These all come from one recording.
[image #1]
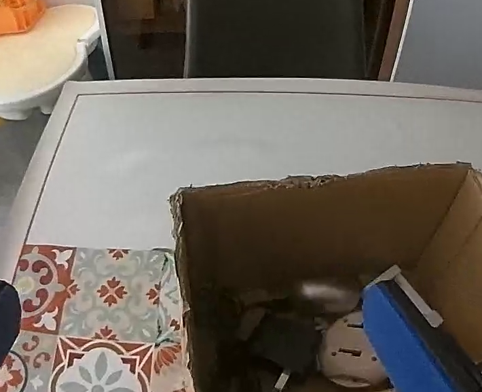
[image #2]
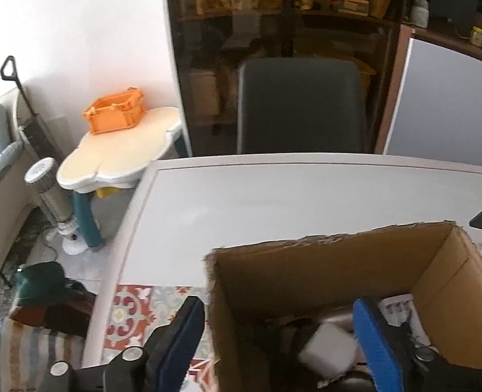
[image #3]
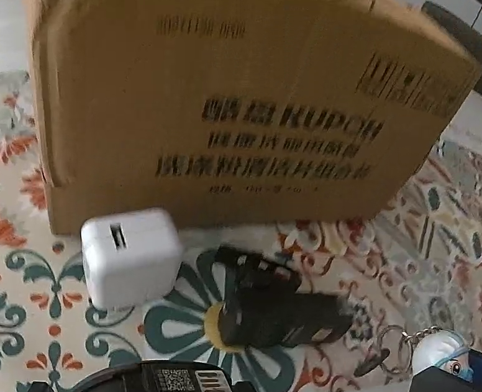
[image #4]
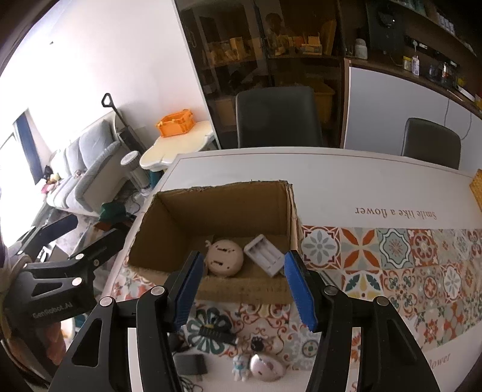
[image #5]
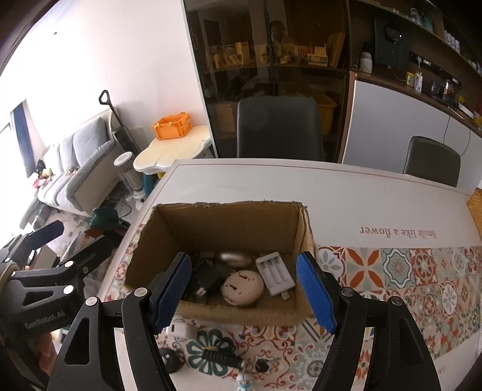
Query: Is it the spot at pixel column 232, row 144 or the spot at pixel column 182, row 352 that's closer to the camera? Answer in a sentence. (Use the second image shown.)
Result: Comparing the spot at pixel column 232, row 144 with the spot at pixel column 182, row 352, the nearer to the camera is the spot at pixel column 182, row 352.
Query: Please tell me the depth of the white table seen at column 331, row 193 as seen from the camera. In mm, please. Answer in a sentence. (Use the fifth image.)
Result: The camera is separated from the white table seen at column 331, row 193 by 459 millimeters.
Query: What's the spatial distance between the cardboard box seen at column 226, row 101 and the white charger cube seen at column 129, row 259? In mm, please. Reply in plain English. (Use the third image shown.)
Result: Straight-line distance, the cardboard box seen at column 226, row 101 to the white charger cube seen at column 129, row 259: 81 millimeters.
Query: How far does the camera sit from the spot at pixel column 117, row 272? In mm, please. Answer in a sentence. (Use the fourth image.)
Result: The camera sees the spot at pixel column 117, row 272 at a depth of 393 millimeters.
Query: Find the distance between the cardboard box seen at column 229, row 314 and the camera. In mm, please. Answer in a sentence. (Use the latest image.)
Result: From the look of it, the cardboard box seen at column 229, row 314 is 172 millimeters from the camera.
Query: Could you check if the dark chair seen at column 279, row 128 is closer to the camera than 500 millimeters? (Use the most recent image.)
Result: No
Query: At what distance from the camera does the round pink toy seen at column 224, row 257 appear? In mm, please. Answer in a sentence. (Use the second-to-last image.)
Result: From where the picture was taken, the round pink toy seen at column 224, row 257 is about 330 millimeters away.
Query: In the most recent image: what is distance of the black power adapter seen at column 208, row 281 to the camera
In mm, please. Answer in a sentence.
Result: Along the camera's viewing axis, the black power adapter seen at column 208, row 281 is 300 millimeters out.
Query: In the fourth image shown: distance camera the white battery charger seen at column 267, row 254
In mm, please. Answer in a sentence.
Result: The distance from the camera to the white battery charger seen at column 267, row 254 is 339 millimeters.
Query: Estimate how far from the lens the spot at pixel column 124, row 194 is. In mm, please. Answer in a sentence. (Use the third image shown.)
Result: The camera is separated from the spot at pixel column 124, row 194 by 183 millimeters.
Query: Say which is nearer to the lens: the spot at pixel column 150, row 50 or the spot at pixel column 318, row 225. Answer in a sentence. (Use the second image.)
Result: Of the spot at pixel column 318, row 225 and the spot at pixel column 150, row 50, the one nearer the lens is the spot at pixel column 318, row 225.
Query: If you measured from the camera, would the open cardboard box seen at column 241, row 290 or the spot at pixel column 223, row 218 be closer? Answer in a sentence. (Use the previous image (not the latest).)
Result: The open cardboard box seen at column 241, row 290 and the spot at pixel column 223, row 218 differ in depth, and the closer of them is the open cardboard box seen at column 241, row 290.
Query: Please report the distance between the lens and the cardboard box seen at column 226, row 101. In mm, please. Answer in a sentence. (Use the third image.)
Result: Along the camera's viewing axis, the cardboard box seen at column 226, row 101 is 160 millimeters out.
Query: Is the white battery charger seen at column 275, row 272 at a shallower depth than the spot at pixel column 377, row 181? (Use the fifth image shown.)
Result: Yes
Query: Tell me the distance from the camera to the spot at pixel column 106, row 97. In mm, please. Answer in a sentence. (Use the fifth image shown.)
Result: Seen from the camera, the spot at pixel column 106, row 97 lies at a depth of 1136 millimeters.
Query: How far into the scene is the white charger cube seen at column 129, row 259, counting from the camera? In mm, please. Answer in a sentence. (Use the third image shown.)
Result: From where the picture was taken, the white charger cube seen at column 129, row 259 is about 159 millimeters away.
